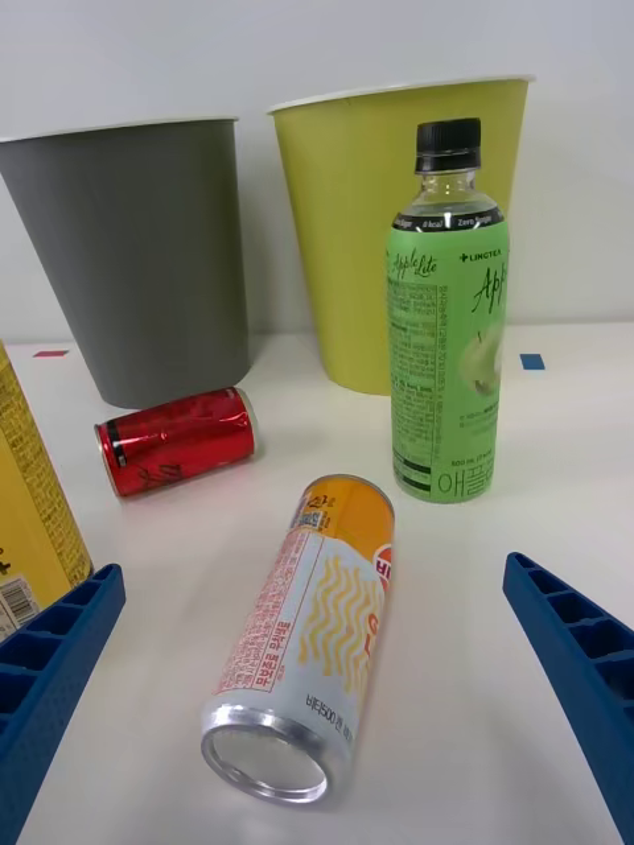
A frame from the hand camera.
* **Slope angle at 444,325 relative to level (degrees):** 89
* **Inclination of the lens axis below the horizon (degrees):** 29
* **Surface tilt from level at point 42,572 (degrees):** 89
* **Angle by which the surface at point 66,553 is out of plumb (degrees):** 2
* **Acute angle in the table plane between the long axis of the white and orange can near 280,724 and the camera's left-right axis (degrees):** 74
